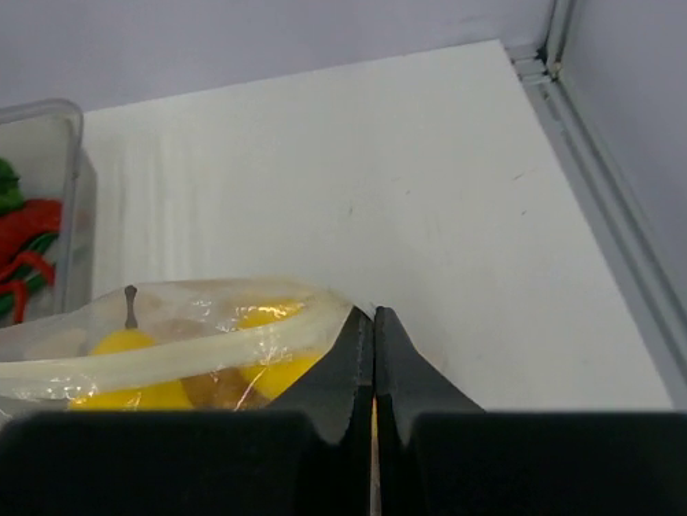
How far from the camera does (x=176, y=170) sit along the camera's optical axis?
59.5cm

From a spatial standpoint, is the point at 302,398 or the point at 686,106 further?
the point at 686,106

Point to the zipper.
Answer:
(141,361)

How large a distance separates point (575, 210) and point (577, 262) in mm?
59

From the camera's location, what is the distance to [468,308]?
0.47 metres

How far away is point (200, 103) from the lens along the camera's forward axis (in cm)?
64.8

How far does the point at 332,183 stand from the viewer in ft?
1.84

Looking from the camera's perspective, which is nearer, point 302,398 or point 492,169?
point 302,398

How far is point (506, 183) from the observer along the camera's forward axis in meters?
0.54

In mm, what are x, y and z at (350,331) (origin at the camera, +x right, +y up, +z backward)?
(2, -17, -123)

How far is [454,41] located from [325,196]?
0.27m

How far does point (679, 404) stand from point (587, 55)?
0.39 meters

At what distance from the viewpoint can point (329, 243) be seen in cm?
52.2

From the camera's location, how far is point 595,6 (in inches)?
21.85

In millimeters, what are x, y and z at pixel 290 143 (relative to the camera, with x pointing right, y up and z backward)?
(-59, 127, -597)

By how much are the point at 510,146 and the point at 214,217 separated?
1.044ft

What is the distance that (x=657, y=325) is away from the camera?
45.0 cm

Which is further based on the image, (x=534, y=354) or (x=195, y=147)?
(x=195, y=147)
